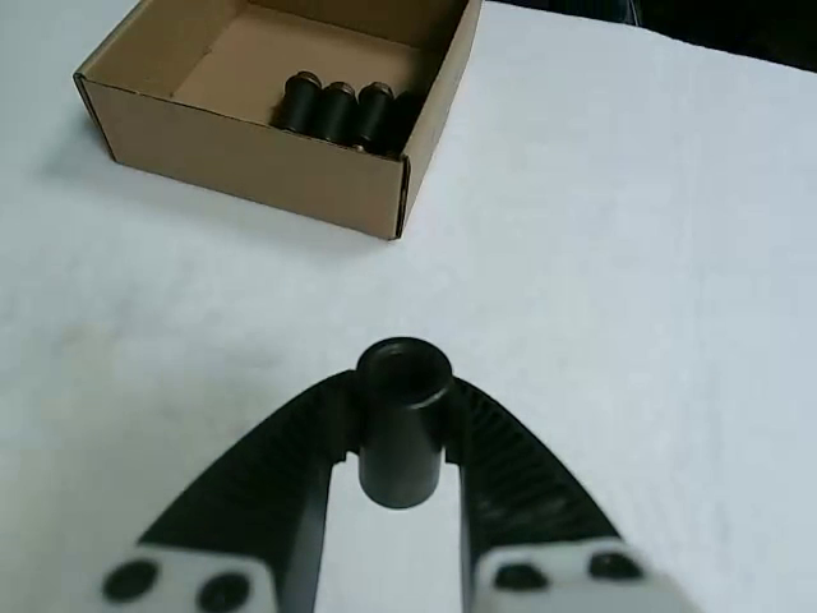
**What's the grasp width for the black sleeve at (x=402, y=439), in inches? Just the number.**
0.7

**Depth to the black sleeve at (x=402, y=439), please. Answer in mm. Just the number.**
120

